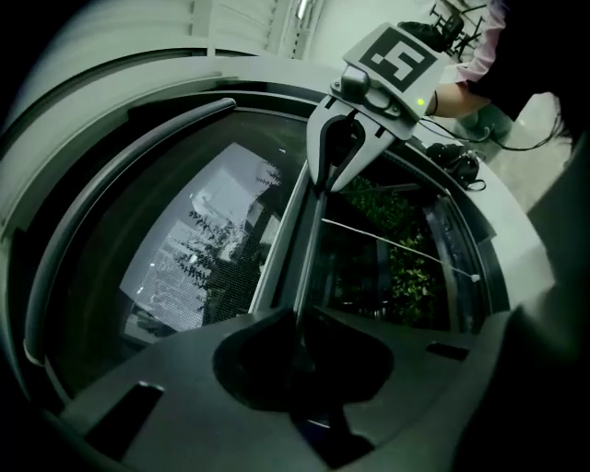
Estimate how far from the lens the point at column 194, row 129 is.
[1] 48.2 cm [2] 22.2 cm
2
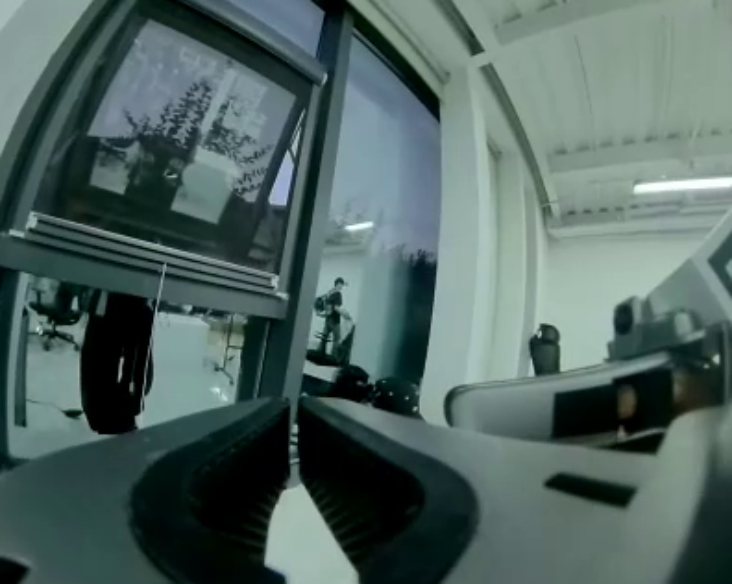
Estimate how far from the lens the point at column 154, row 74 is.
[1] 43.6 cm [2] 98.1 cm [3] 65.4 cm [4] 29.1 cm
1
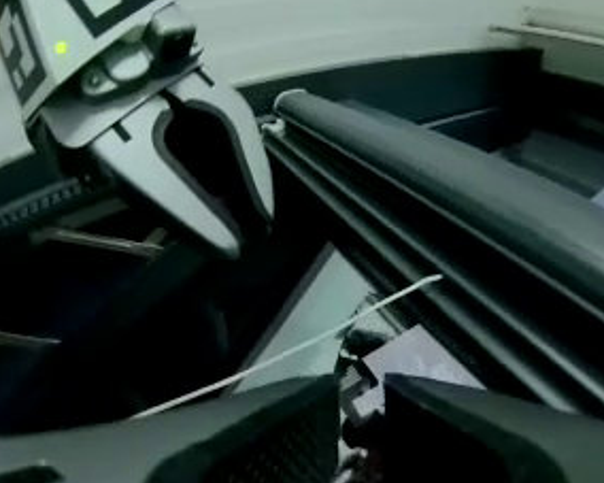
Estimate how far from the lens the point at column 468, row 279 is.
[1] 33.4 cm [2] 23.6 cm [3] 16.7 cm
3
